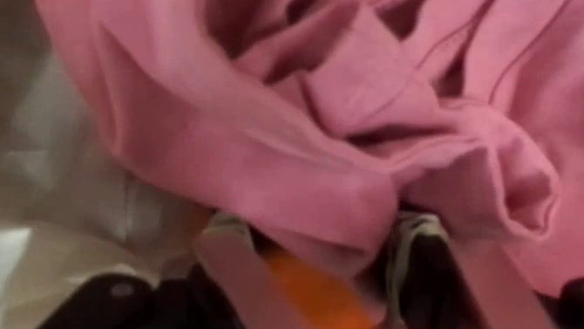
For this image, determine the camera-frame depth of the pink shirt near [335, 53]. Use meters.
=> around 0.127 m
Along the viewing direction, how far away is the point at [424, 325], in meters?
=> around 0.151 m
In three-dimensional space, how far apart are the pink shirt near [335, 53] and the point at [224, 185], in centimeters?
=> around 3.7 cm
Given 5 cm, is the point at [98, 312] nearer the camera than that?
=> no
